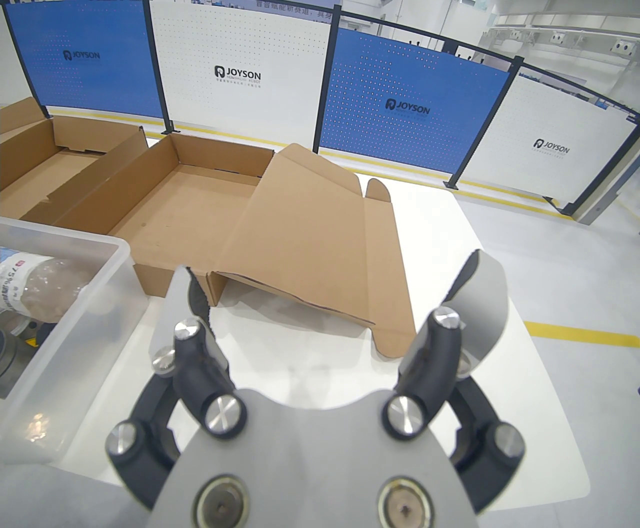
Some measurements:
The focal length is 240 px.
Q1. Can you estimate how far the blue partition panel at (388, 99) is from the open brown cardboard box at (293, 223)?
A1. Roughly 86.2in.

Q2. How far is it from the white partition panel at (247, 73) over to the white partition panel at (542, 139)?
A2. roughly 105.0in

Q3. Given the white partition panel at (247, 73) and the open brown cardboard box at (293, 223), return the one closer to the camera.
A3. The open brown cardboard box, it seems.

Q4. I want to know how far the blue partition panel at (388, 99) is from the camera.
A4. That's 79.1in.

